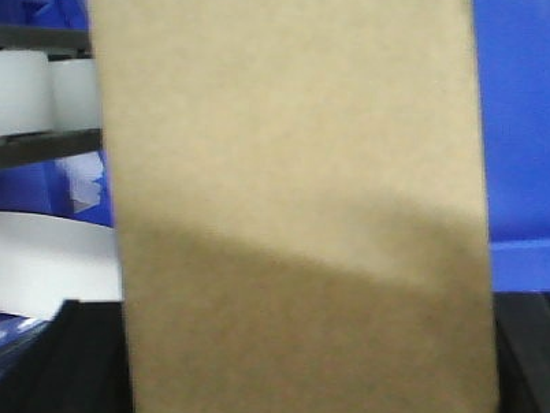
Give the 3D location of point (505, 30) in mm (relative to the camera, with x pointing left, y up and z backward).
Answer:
(-94, 72, -269)

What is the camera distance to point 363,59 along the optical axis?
0.084 metres

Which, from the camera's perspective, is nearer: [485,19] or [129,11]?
[129,11]

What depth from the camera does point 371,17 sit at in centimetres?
8.4

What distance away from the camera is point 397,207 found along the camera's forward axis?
86 mm

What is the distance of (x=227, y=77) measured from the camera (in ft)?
0.282

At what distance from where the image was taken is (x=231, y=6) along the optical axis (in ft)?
0.278

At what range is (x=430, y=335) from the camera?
0.289 feet

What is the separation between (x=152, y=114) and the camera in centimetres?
8.8

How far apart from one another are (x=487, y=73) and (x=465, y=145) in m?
0.207

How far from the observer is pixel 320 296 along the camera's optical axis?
88 millimetres

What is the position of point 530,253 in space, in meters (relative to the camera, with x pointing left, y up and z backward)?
(-0.106, -0.020, -0.281)

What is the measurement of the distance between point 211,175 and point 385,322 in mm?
29

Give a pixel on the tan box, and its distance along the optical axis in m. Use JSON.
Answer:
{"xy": [290, 166], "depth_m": 0.087}

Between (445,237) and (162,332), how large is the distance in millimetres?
39

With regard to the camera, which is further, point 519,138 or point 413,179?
point 519,138

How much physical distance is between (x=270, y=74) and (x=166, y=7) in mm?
16
